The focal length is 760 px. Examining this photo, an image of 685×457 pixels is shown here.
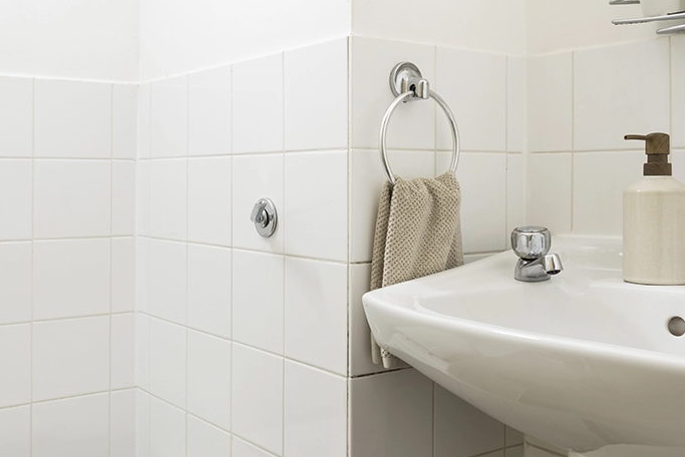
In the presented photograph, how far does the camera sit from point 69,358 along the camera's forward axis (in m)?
1.61

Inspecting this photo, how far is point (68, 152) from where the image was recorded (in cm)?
159

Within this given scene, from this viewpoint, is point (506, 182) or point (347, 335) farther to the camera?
point (506, 182)

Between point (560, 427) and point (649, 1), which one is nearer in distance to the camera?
point (560, 427)

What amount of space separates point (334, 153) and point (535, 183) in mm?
411

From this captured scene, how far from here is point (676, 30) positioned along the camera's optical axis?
1.08 metres

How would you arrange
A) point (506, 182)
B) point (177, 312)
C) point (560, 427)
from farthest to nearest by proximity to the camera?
1. point (177, 312)
2. point (506, 182)
3. point (560, 427)

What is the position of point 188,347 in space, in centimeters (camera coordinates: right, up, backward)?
(-30, -23, -149)

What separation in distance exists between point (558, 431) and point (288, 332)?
508 mm

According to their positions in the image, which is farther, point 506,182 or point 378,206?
point 506,182

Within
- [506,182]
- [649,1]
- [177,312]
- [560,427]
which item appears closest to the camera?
[560,427]

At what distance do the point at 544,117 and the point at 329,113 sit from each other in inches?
16.2

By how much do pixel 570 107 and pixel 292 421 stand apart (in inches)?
26.7

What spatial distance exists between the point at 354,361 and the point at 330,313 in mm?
78

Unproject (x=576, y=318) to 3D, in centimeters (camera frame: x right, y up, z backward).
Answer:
(32, -12, -107)

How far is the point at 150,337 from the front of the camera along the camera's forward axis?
5.37 ft

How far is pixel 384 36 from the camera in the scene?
3.61 feet

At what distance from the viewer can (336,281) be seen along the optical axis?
1.10 m

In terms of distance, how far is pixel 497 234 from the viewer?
1.29 m

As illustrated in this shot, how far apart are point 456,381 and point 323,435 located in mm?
341

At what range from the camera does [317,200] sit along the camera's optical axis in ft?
3.71

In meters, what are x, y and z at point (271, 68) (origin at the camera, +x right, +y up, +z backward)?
(-0.12, 0.26, -1.22)

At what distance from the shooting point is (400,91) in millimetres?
1113
